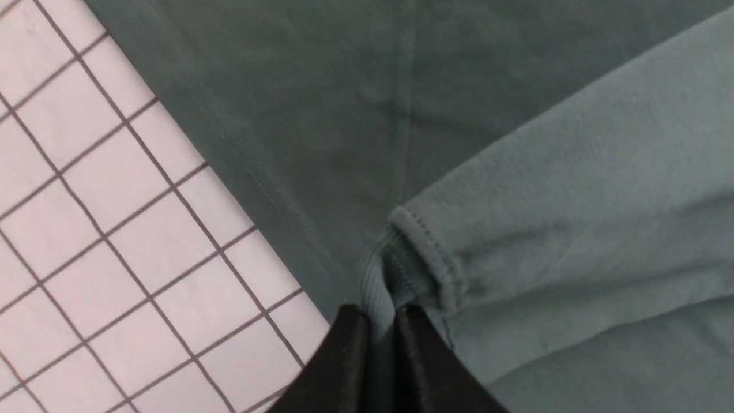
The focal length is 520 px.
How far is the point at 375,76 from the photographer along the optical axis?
24.2cm

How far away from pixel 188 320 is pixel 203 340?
0.042 feet

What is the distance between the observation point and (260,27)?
0.244 m

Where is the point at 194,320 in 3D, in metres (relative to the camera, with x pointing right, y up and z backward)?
(-0.089, -0.059, -0.269)

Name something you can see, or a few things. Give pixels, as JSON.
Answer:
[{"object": "ribbed sleeve cuff", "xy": [401, 276]}]

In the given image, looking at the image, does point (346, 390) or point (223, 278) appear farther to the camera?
point (223, 278)

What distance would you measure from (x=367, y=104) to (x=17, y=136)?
0.177 meters

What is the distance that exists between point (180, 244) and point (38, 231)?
7.5cm

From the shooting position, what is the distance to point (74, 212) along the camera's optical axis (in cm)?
26.7

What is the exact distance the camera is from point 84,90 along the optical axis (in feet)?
0.843

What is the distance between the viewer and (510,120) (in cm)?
23.9

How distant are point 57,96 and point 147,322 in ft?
0.399

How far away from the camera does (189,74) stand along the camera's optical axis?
0.830ft

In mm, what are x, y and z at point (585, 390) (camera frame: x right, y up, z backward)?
(104, -87, -246)

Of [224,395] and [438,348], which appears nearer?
[438,348]

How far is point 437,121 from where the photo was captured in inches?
9.63

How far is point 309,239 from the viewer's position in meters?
0.260
